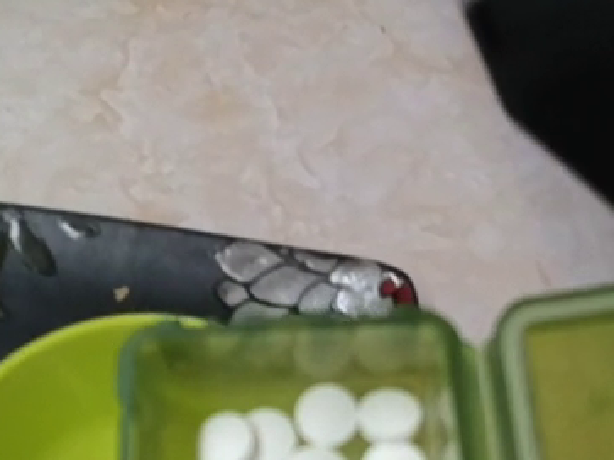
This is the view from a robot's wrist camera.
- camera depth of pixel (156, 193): 34.9 centimeters
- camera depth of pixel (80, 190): 34.6 centimeters
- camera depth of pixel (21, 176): 34.7 centimeters
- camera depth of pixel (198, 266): 30.2 centimeters
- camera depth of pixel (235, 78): 40.1 centimeters
